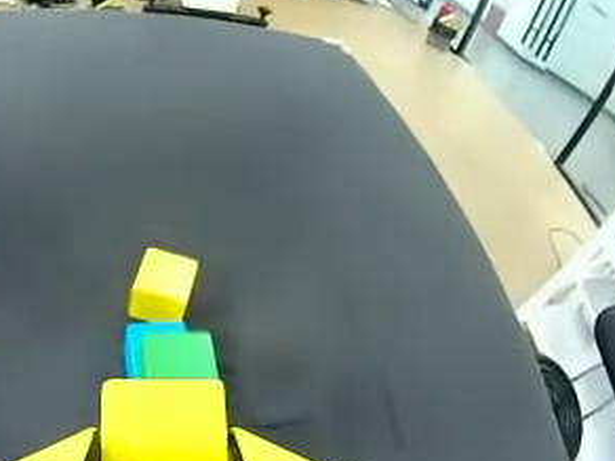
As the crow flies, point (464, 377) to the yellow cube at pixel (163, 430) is 27.6 cm.
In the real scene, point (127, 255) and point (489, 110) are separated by 338.5 cm, point to point.
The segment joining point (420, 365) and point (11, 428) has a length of 26.0 cm.
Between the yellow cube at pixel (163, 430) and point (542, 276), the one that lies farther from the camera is point (542, 276).
